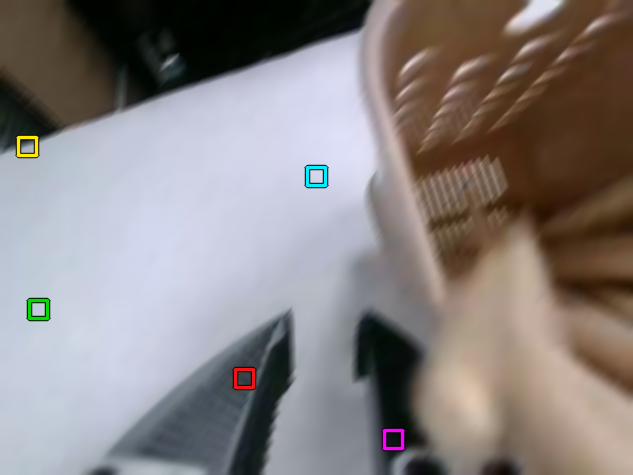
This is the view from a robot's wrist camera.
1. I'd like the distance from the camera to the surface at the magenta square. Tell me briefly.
The depth is 8.3 centimetres.
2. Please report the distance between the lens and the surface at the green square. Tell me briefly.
It's about 27.0 centimetres away.
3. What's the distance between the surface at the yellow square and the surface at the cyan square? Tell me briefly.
My estimate is 26.7 centimetres.
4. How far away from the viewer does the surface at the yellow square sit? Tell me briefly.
It's about 37.8 centimetres away.
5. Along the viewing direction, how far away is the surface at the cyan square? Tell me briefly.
It's 27.9 centimetres away.
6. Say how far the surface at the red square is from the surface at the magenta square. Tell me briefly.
My estimate is 3.6 centimetres.
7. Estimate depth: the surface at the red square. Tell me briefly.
Estimated at 10.2 centimetres.
